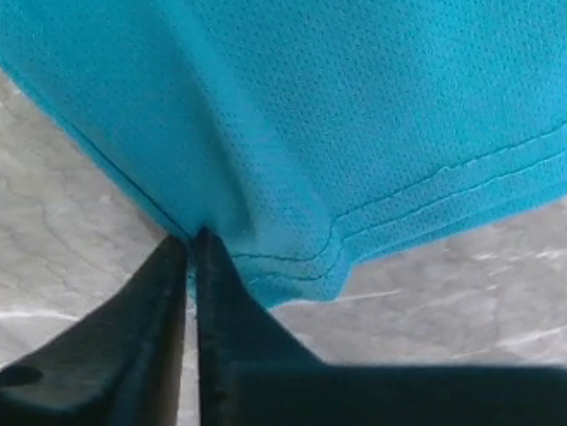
What is the distance between the camera and the surface at (478, 349)?
[A] 437 mm
[B] 220 mm
[C] 111 mm
[D] 866 mm
=> [B]
How far apart are the surface at (526, 320) and the surface at (454, 36) in real space, point to point?
[A] 171 mm
[B] 117 mm
[C] 249 mm
=> [B]
I need to know if the surface at (234, 239) is closer than 100 mm to the camera.
[A] Yes
[B] No
=> [B]
Looking at this photo, what's the depth of the surface at (526, 320)?
[A] 62 mm
[B] 34 mm
[C] 211 mm
[D] 115 mm
=> [C]
